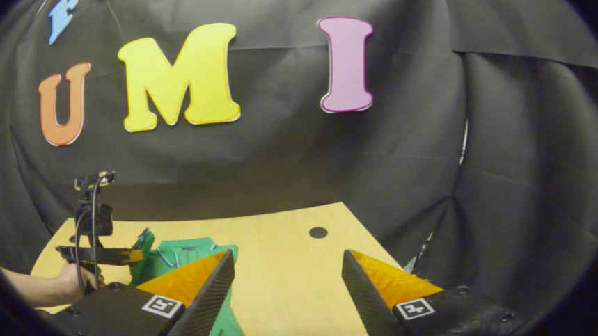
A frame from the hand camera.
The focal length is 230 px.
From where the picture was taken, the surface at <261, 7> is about 0.465 m away.
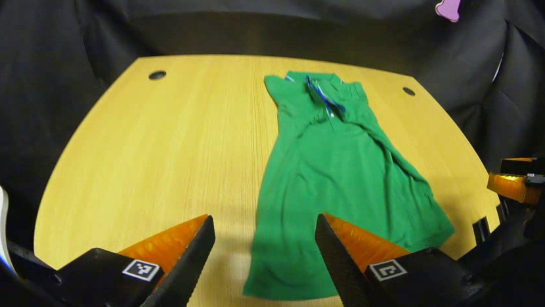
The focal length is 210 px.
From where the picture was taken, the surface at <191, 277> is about 0.093 m away.
